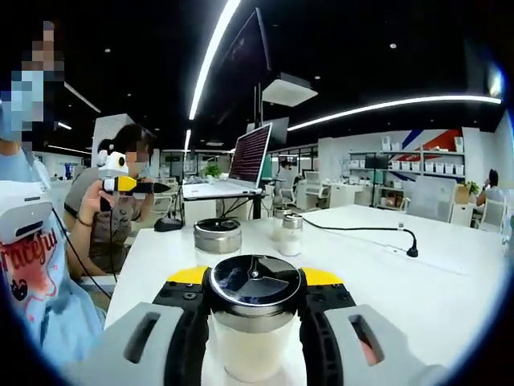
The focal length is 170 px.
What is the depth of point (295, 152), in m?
5.507
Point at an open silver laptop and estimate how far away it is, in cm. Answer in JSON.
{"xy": [233, 173], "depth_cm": 82.9}
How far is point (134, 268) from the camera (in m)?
0.243
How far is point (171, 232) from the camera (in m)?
0.466
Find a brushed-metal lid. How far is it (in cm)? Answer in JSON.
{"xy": [218, 236], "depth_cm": 16.5}
